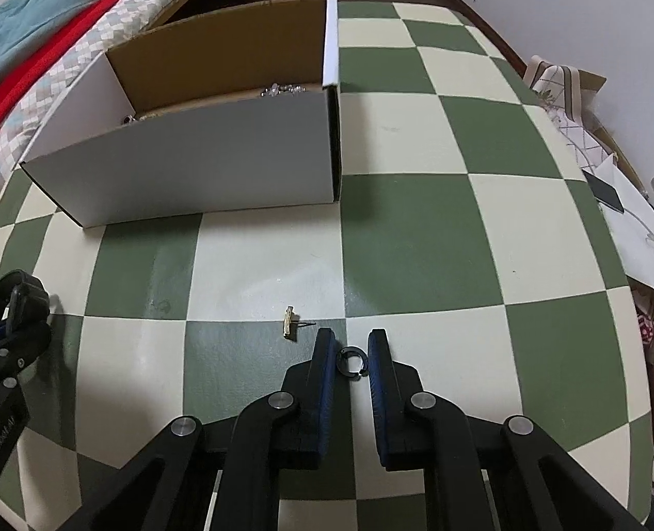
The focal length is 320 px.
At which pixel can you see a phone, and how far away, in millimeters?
(606, 193), 434 millimeters

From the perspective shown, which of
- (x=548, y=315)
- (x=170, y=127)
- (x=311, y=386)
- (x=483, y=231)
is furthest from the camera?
(x=483, y=231)

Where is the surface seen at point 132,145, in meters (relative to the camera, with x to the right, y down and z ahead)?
(-0.086, -0.051, 0.114)

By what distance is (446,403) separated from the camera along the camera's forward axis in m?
0.07

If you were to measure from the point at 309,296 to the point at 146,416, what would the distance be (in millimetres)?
100

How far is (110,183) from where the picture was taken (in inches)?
5.29

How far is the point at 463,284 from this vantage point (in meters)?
0.14

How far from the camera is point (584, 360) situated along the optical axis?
0.382 feet

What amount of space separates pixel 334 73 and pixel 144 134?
0.265ft

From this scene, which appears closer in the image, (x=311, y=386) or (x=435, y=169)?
(x=311, y=386)

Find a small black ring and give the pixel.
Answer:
[352, 364]

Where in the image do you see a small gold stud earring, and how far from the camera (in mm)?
[290, 322], 132 mm

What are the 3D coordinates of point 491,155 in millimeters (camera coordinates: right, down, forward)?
(103, -70, 173)

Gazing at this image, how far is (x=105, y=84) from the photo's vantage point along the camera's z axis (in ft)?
0.55

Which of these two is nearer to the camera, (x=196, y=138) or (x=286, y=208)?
(x=196, y=138)

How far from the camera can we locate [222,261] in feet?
0.50

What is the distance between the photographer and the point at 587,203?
155 millimetres

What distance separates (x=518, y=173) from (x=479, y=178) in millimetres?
30

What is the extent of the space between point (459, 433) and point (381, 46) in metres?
0.29

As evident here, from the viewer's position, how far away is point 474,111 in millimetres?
191
